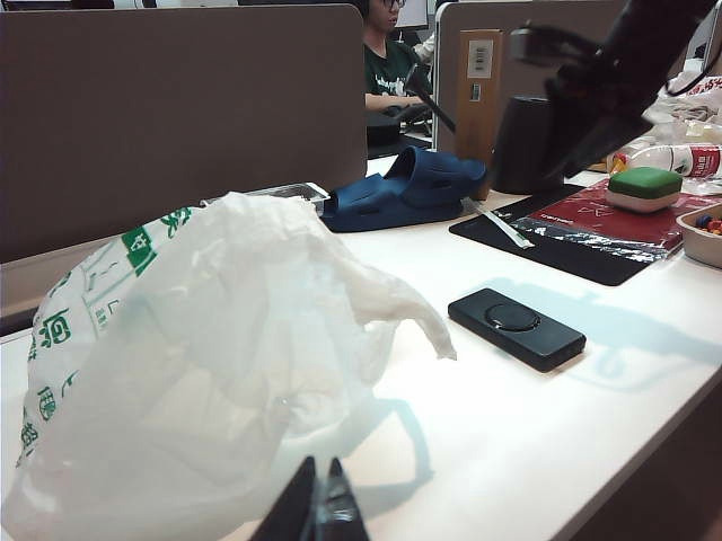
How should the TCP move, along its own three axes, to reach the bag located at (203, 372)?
It's 0.097 metres to the left, 0.131 metres down and 0.184 metres forward.

